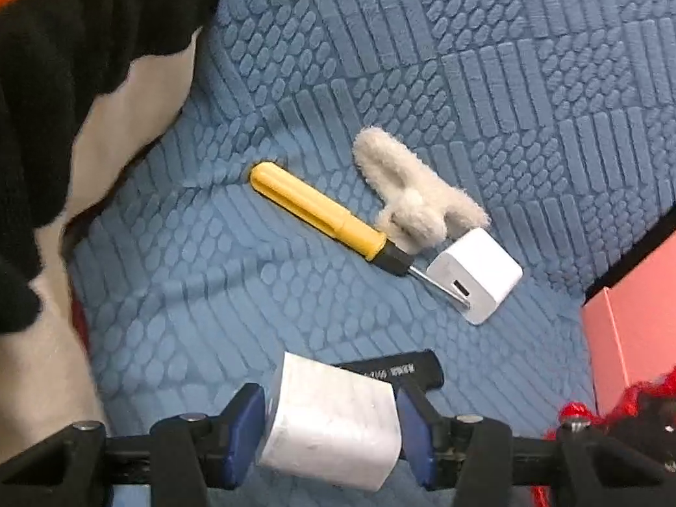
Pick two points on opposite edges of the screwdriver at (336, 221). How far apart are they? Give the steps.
Real size ≈ 17.0 cm
Edges: (252, 168), (469, 306)
Apparent size = sqrt((469 - 252)^2 + (306 - 168)^2) = 257 px
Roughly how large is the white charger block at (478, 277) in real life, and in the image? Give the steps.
Real size ≈ 5.1 cm
Edges: (449, 246), (501, 301)
Apparent size = sqrt((501 - 449)^2 + (301 - 246)^2) = 76 px
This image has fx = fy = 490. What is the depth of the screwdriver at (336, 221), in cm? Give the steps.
Depth = focal length * real size / apparent size = 490 * 17.0 / 257 = 32.4 cm
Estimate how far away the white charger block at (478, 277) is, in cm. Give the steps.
Depth = focal length * real size / apparent size = 490 * 5.1 / 76 = 32.9 cm
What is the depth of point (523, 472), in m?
0.09
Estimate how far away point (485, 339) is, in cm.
32.4
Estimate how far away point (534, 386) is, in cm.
31.8
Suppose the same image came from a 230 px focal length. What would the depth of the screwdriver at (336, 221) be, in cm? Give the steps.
Depth = focal length * real size / apparent size = 230 * 17.0 / 257 = 15.2 cm
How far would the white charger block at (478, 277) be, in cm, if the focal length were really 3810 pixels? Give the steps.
Depth = focal length * real size / apparent size = 3810 * 5.1 / 76 = 255.7 cm
